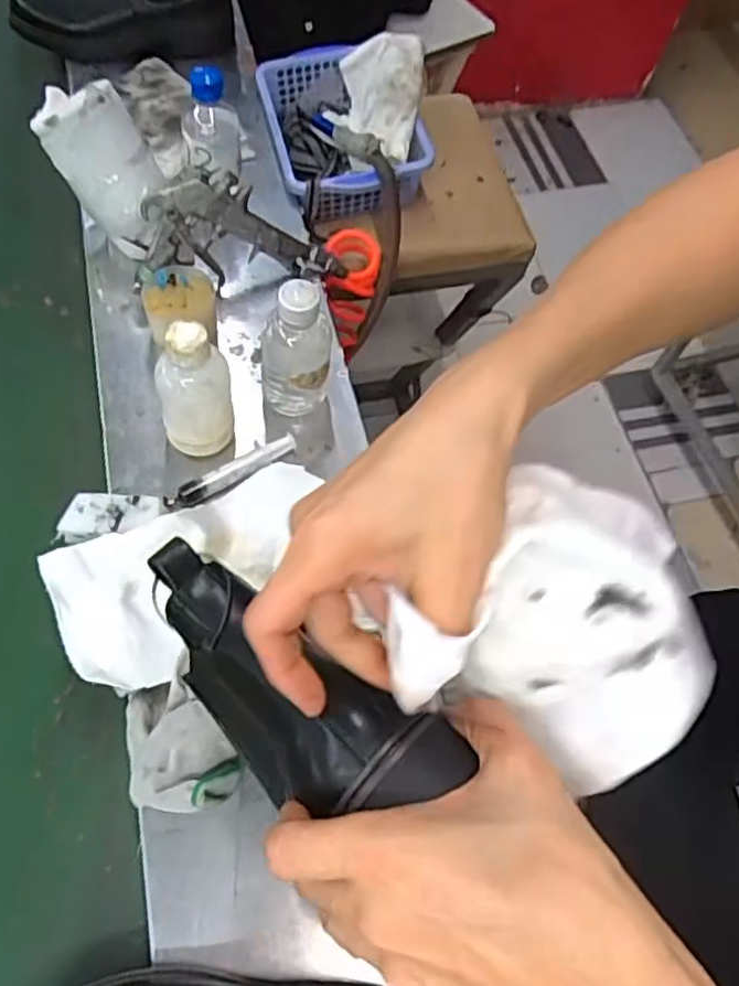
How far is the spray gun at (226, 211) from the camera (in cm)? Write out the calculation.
Endpoints: (145, 221), (343, 263)
Physical span ≈ 19.9 cm
Span in pixels = √((343 − 145)² + (263 − 221)²) = 202 px
Focal length ≈ 710 px
Distance = focal length × physical span / span in pixels = 710 × 19.9 / 202 = 69.9 cm
